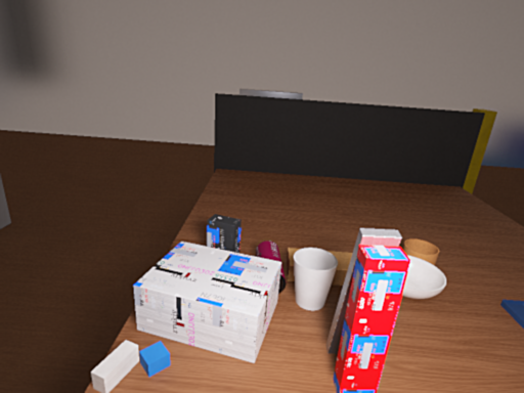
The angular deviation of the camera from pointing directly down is 69°.
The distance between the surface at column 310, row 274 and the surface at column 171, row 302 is 0.237 m.
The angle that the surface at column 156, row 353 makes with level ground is 1°.
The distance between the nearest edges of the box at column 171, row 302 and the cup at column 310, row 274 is 0.025 m.
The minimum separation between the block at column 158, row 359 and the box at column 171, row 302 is 0.028 m.
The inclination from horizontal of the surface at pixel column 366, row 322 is 90°.
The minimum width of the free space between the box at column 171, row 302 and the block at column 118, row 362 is 0.049 m.
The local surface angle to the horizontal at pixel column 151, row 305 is 90°.
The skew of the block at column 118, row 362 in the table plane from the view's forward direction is 21°.
